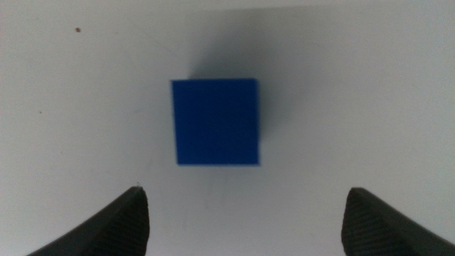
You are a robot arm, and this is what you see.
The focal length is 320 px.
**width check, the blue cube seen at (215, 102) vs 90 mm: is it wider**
No.

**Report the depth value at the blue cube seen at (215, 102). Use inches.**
7.3

